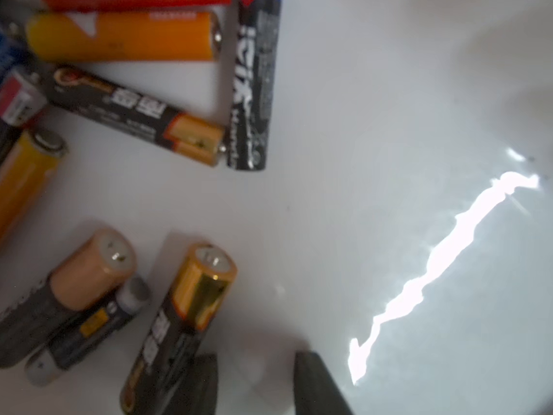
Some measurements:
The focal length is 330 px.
Okay, and how long is the batteries? Give it in meters. Format: JSON -> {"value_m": 0.048}
How far into the scene is the black-and-gold battery, counting from the camera? Give it in meters. Format: JSON -> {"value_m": 0.083}
